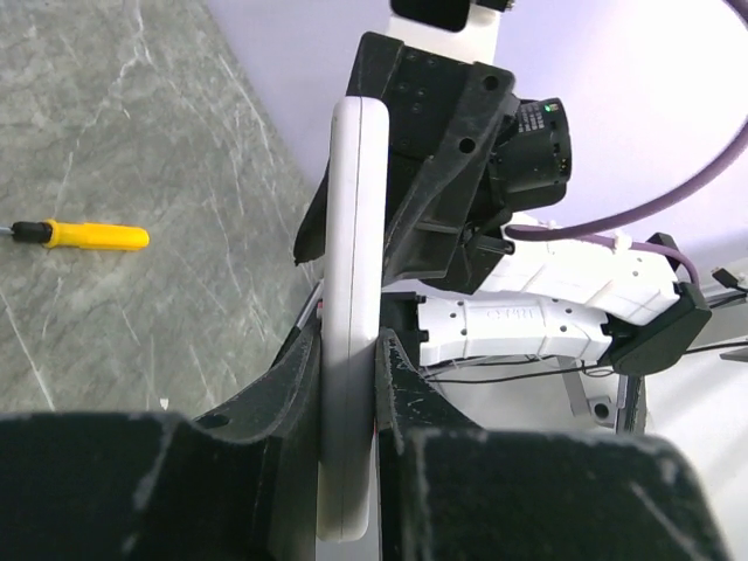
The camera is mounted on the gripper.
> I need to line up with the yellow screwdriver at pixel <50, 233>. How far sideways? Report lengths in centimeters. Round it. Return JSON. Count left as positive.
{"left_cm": 21}
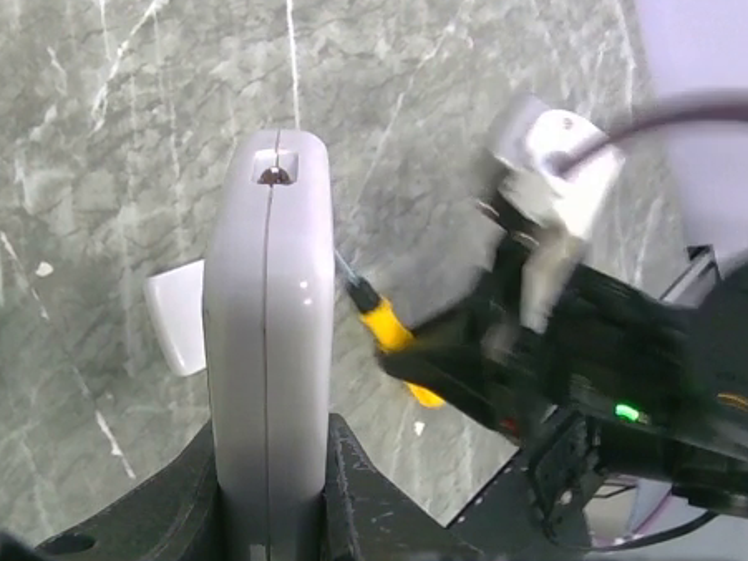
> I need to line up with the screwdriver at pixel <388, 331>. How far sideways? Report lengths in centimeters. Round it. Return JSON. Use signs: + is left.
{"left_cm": -5}
